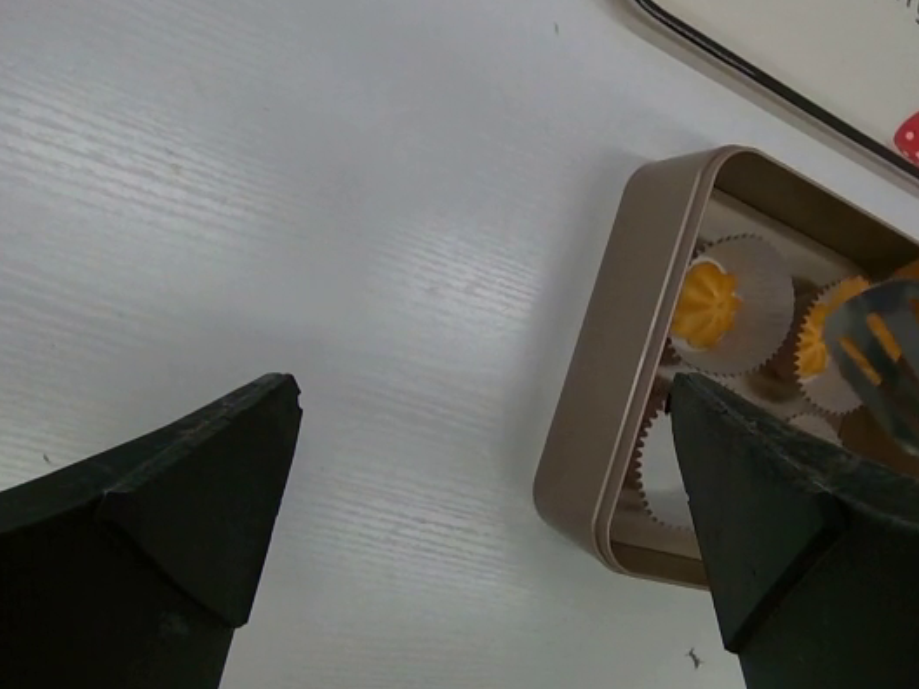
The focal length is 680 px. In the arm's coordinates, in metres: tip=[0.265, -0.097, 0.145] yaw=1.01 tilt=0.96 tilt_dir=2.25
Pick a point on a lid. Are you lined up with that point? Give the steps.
Lid: at (890, 7)
Where the gripper would land if it went straight down: (352, 351)
Gap right in the image: about 0.306 m
Gap up in the image: about 0.189 m
Image right, in the arm's axes = (cos(yaw), sin(yaw)) = (cos(1.01), sin(1.01)) = (0.532, 0.847)
Image up, in the arm's axes = (-sin(yaw), cos(yaw)) = (-0.847, 0.532)
Move = gap right * image right + gap up * image up = 0.306 * (0.532, 0.847) + 0.189 * (-0.847, 0.532) = (0.003, 0.360) m
New position = tip + move = (0.265, -0.097) + (0.003, 0.360) = (0.268, 0.263) m
Distance to move = sqrt(0.003^2 + 0.360^2) = 0.360 m
Lined up (within 0.02 m)? 0.360 >= 0.02, so no
